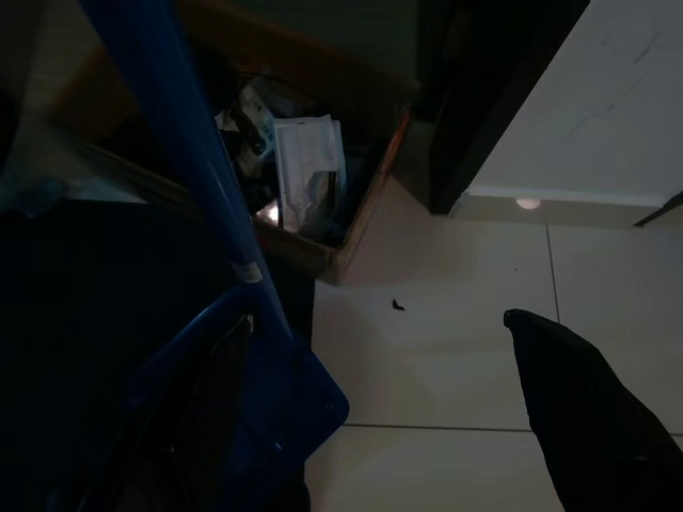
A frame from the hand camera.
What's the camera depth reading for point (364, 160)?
689mm
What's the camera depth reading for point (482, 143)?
555mm
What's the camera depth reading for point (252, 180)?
644mm
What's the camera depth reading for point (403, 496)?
613mm
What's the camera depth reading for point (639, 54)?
430mm
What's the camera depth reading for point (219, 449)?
86mm
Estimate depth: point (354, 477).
616mm
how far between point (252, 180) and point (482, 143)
332mm
